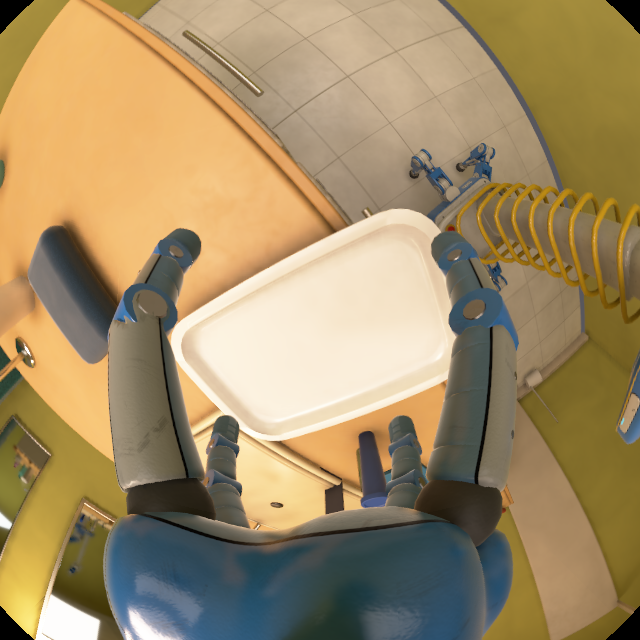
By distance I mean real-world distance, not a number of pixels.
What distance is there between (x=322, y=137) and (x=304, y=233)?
96.4 cm

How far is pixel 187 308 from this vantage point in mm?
318

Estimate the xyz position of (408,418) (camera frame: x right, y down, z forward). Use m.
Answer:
(0.061, 0.067, 0.161)

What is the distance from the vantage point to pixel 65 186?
216mm

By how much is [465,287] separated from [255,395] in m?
0.37

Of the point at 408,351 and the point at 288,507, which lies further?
the point at 288,507

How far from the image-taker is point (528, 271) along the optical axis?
1.22 m

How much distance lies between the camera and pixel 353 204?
108.5 centimetres

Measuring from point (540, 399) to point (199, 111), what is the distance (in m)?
2.34

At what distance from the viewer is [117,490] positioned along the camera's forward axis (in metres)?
1.18

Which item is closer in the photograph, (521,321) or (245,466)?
(245,466)

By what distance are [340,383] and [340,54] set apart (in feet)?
4.41

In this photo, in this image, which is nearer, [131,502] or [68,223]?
[131,502]

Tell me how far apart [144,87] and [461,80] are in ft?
4.59

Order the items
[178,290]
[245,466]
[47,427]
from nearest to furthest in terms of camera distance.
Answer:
[178,290] < [245,466] < [47,427]

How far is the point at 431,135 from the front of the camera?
911mm

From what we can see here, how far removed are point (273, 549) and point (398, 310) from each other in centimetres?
31.3

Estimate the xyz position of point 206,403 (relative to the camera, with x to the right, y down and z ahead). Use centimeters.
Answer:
(-19.7, 14.5, 40.3)

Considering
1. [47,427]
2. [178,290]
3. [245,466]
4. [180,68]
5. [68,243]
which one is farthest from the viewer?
[47,427]

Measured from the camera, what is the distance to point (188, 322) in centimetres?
29.4

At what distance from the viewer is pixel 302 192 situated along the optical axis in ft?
0.86

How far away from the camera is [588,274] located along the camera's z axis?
412 millimetres

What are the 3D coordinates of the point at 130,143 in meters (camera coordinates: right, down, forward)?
(-0.238, -0.221, 0.208)
